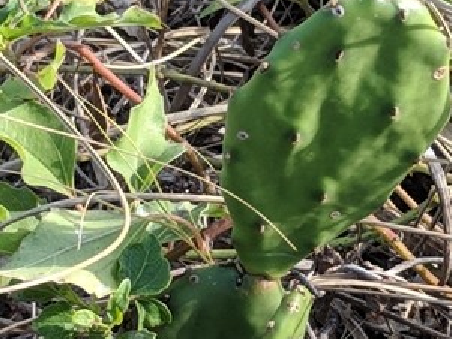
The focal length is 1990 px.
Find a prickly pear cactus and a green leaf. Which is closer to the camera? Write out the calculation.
Prickly pear cactus: pixel (332, 125), depth: about 101.7 cm
Green leaf: pixel (144, 143), depth: about 113.9 cm
Depths: 101.7 < 113.9
Closer: prickly pear cactus
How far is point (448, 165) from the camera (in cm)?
126.6
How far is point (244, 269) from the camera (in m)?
1.096
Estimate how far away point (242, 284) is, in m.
1.096
